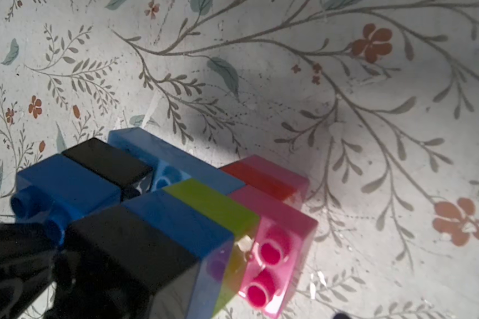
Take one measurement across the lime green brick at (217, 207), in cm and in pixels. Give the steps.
Physical size ≈ 2.9 cm
Edges: (181, 182), (254, 232)
Size in the image = sqrt((254 - 181)^2 + (232 - 182)^2) = 88 px
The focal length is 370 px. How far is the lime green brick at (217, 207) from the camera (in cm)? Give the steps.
Distance from the camera = focal length * physical size / size in the image = 370 * 2.9 / 88 = 12.2 cm
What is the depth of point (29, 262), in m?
0.110
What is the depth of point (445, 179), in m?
0.151
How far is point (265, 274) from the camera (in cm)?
13.1
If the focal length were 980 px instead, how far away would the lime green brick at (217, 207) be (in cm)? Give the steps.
Distance from the camera = focal length * physical size / size in the image = 980 * 2.9 / 88 = 32.3 cm
